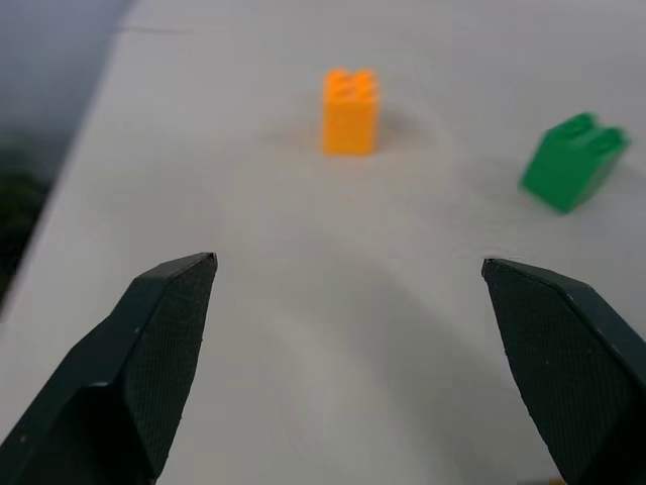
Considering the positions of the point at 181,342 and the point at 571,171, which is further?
the point at 571,171

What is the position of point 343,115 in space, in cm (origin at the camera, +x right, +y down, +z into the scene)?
(1.2, -7.6, 23.4)

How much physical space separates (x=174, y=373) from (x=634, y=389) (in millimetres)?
75

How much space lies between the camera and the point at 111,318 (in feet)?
0.21

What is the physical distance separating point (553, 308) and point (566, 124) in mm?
174

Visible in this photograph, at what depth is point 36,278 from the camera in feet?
0.62

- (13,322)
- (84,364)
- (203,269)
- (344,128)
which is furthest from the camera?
(344,128)

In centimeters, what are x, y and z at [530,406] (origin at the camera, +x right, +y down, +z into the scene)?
(4.2, 3.3, 7.9)

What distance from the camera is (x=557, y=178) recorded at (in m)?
0.21

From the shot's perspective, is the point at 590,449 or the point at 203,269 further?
the point at 203,269

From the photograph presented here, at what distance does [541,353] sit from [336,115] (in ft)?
0.62

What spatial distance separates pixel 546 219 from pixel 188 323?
0.654 feet

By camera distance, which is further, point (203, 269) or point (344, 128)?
point (344, 128)

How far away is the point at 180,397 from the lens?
7.6 cm

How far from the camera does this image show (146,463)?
6.4 centimetres

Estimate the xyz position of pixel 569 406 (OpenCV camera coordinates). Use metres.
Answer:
(0.043, 0.028, 0.068)

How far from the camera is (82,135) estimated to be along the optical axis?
0.27 metres

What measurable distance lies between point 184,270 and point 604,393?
0.08m

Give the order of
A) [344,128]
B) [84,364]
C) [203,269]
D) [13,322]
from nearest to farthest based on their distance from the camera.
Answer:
[84,364] → [203,269] → [13,322] → [344,128]

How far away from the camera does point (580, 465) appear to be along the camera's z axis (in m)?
0.07

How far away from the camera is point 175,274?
77mm

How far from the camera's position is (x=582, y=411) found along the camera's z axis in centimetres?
6.6
